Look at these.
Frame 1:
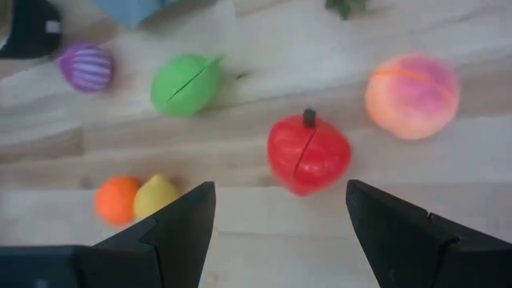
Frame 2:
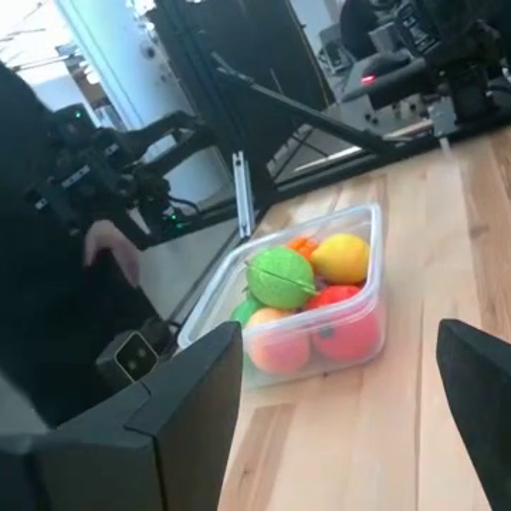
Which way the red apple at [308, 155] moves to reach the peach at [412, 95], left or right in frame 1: right.
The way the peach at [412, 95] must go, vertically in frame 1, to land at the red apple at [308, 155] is down.
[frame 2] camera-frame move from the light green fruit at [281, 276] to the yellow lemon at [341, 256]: 4.9 cm right, 1.6 cm up and 2.1 cm forward
